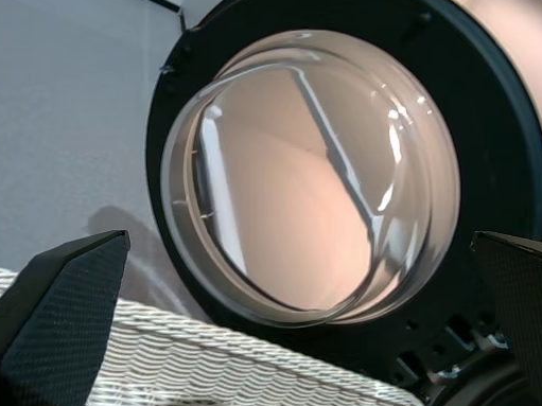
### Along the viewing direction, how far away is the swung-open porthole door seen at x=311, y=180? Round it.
approximately 0.36 m

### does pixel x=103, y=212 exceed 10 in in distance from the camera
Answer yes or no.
yes

